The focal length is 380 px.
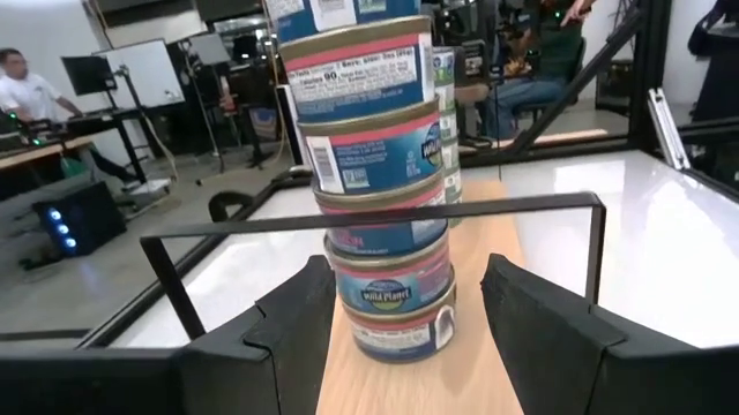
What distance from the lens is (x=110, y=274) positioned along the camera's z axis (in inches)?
110.47

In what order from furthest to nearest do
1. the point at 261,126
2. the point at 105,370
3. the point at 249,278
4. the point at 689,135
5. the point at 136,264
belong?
the point at 261,126, the point at 136,264, the point at 689,135, the point at 249,278, the point at 105,370

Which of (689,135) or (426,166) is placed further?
(689,135)

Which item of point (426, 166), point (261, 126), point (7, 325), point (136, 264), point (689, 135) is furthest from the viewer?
point (261, 126)

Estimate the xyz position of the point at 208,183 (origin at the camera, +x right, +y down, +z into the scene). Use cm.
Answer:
(-203.3, -34.4, 459.8)

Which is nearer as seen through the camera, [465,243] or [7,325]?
[465,243]

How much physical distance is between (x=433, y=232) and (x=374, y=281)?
0.049 m

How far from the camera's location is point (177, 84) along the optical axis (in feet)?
14.908

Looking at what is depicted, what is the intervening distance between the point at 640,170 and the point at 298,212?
584mm

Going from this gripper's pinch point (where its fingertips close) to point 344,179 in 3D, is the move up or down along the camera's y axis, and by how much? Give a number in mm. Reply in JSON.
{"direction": "up", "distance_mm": 38}

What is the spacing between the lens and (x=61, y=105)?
11.855ft

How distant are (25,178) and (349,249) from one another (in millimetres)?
4196

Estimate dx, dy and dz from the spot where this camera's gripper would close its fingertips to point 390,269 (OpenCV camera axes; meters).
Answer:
(0.001, 0.017, 0.123)

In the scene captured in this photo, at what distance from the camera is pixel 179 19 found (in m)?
4.721

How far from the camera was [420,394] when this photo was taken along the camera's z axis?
240 mm

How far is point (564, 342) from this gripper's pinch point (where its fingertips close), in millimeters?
50

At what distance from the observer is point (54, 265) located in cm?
318.2

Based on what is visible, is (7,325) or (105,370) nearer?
(105,370)

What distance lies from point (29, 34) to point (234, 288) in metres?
5.213

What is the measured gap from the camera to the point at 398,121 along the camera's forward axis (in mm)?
197

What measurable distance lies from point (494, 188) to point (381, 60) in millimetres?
365

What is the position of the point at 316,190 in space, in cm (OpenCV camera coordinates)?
(-3.6, -1.3, 23.8)

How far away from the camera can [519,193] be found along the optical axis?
607 millimetres

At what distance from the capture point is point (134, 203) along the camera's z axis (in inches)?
164.71

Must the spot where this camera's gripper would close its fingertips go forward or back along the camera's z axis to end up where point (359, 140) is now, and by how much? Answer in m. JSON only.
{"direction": "forward", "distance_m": 0.091}

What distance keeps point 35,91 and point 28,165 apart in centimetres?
72.8

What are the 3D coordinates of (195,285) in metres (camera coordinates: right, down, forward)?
(-0.247, 0.103, 0.518)
